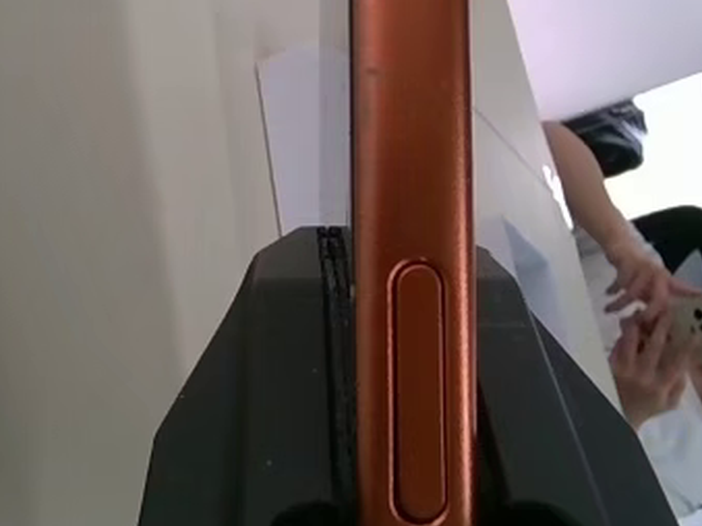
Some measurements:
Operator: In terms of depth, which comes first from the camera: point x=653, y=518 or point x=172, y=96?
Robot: That's point x=653, y=518.
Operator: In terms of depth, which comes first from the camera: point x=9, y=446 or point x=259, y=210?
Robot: That's point x=9, y=446.
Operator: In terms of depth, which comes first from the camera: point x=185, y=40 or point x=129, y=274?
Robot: That's point x=129, y=274.
